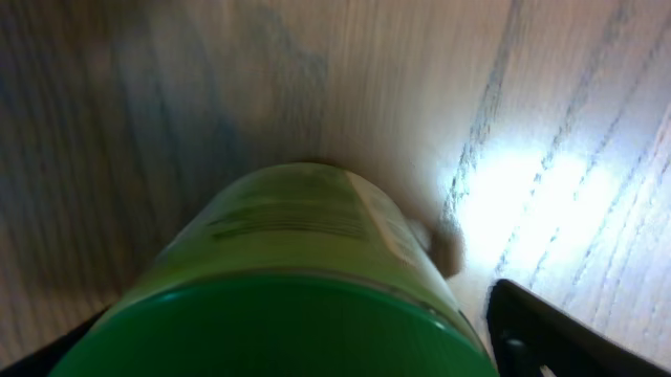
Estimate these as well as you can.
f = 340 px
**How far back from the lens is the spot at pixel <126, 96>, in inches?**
In this image, the depth of the spot at pixel <126, 96> is roughly 3.6 inches.

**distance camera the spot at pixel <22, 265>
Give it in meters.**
In this image, the depth of the spot at pixel <22, 265> is roughly 0.104 meters.

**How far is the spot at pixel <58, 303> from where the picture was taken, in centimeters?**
The z-distance from the camera to the spot at pixel <58, 303> is 10.8 centimeters.

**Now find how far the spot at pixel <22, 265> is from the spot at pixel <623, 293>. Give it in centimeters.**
Between the spot at pixel <623, 293> and the spot at pixel <22, 265>, the distance is 19.6 centimeters.

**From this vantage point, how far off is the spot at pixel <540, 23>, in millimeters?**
The estimated depth of the spot at pixel <540, 23> from the camera is 90 millimeters.

